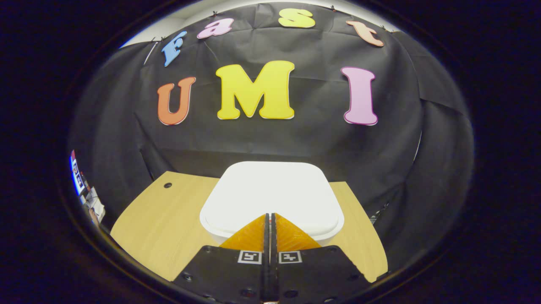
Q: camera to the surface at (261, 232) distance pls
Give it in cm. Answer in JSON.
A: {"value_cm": 10.7}
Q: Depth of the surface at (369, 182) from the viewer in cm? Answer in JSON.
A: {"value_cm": 59.7}
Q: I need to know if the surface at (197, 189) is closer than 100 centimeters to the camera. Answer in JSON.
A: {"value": true}
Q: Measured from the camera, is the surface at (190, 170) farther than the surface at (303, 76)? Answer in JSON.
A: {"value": true}
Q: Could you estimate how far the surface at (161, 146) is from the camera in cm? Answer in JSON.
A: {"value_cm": 65.0}
